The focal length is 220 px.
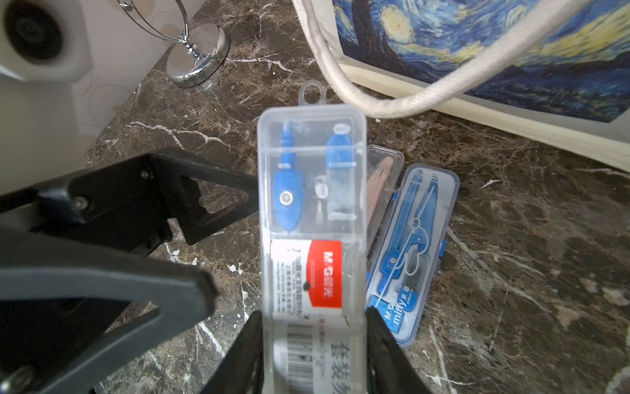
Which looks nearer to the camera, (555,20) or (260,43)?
(555,20)

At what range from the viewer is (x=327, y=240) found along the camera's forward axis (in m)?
0.080

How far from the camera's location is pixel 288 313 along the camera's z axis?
0.080 metres

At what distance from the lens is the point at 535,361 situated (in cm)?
16.5

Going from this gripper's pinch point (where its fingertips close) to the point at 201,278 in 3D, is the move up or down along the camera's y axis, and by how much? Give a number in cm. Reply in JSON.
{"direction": "up", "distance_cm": 2.6}

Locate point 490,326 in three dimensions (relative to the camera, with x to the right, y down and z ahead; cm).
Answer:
(14.5, 10.0, 18.0)

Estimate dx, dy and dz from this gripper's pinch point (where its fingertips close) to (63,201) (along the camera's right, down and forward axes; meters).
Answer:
(-0.114, -0.048, 0.004)

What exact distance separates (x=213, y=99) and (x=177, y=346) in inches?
14.27

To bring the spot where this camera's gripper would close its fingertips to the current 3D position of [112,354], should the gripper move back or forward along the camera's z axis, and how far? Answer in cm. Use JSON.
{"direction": "back", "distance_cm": 2.1}

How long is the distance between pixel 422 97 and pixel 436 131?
0.141 metres

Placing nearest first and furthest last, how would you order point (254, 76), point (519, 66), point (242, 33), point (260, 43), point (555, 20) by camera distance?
point (555, 20) → point (519, 66) → point (254, 76) → point (260, 43) → point (242, 33)

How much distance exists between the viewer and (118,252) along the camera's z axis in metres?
0.070

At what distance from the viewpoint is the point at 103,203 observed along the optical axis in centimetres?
11.4

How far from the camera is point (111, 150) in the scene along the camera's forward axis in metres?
0.461

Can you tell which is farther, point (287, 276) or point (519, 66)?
point (519, 66)

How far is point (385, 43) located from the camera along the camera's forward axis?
0.194 metres

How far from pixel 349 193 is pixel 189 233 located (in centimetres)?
13.7

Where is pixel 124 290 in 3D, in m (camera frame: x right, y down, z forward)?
(-0.057, 0.027, 0.067)

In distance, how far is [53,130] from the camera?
1.581 feet

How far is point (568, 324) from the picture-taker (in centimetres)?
16.6

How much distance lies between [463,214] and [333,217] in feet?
0.630

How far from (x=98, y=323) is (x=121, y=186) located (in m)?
0.065

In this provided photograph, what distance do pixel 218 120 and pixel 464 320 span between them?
1.358ft

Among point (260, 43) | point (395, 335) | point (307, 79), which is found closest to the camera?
point (395, 335)

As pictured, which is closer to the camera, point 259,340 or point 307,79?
point 259,340

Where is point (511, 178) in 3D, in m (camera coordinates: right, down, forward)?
(0.190, -0.015, 0.211)

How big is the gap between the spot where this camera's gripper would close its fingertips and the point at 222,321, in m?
0.209
